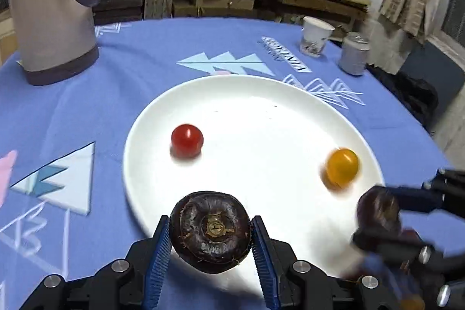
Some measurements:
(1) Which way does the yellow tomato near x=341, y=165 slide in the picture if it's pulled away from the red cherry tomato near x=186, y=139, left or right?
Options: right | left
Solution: right
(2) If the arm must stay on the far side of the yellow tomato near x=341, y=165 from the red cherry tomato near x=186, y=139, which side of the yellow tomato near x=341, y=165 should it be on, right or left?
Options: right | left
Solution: right
